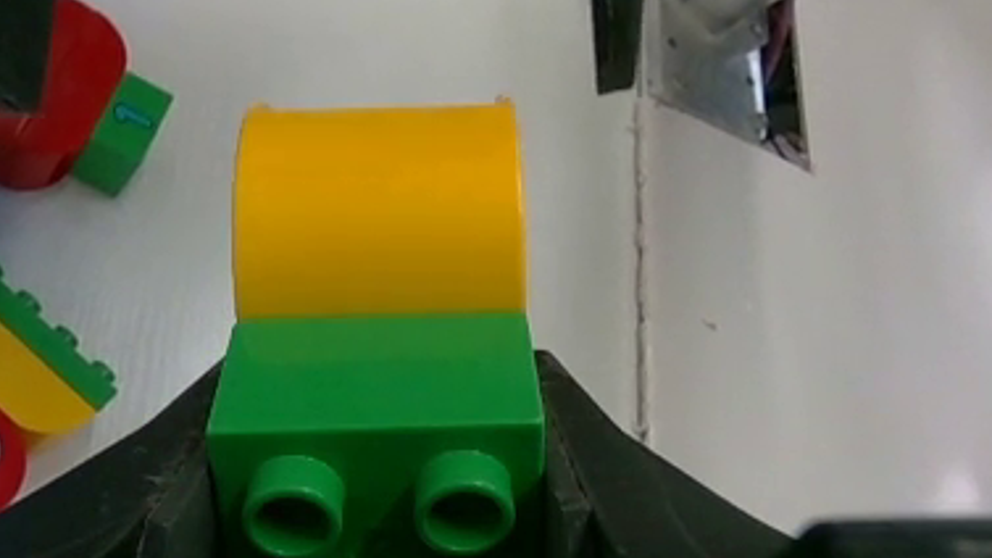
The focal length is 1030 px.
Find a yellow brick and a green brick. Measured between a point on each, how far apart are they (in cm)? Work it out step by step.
Yellow brick: pixel (380, 206), depth ≈ 11.5 cm
Green brick: pixel (380, 469), depth ≈ 10.4 cm
Gap across the image ≈ 2.7 cm
Depth gap = 11.5 − 10.4 = 1.1 cm
Straight-line distance = √(gap across the image² + depth gap²) = √(2.7² + 1.1²) = 2.9 cm
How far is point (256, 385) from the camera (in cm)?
10.6
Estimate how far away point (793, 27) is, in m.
0.658
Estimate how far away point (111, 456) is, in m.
0.103
